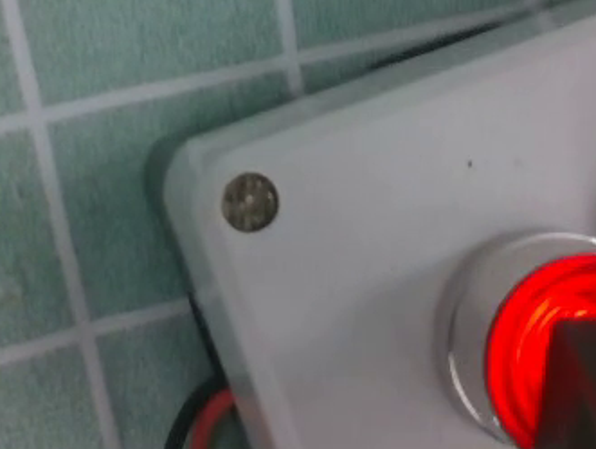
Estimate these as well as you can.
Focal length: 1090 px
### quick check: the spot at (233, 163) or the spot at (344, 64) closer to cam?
spot at (233, 163)

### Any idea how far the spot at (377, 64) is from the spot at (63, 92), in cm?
6

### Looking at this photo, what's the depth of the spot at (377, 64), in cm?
20

